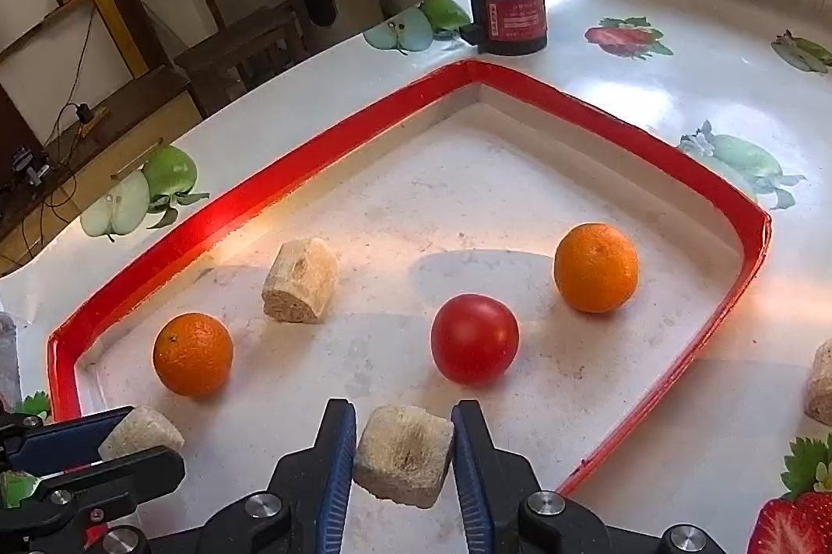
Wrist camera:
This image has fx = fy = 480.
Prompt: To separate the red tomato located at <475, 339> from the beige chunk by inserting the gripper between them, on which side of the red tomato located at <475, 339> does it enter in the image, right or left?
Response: left

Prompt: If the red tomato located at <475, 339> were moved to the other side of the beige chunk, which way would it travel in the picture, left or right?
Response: left

